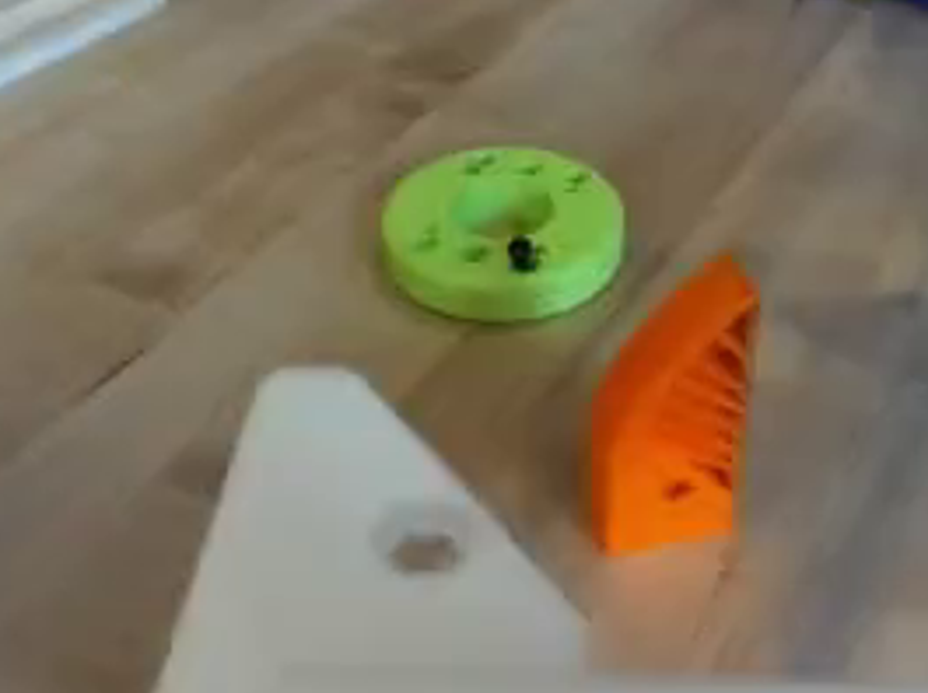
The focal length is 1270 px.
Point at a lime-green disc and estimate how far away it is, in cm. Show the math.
Pixel: (502, 218)
Endpoints: (383, 234), (625, 234)
Apparent span = 625 − 383 = 242 px
True span ≈ 8.7 cm
Distance = focal length × true span / apparent span = 1270 × 8.7 / 242 = 45.7 cm
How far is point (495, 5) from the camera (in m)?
0.65
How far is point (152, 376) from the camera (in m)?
0.42
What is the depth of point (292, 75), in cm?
58.8
